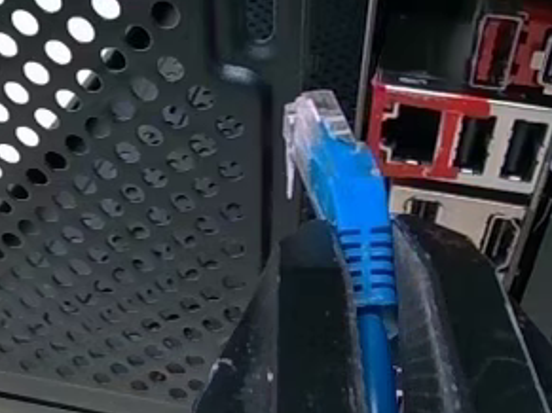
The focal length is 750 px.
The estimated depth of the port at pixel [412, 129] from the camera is 13.8 cm.
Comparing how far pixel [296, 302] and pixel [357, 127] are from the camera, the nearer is pixel [296, 302].
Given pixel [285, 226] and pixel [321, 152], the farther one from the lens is pixel [285, 226].
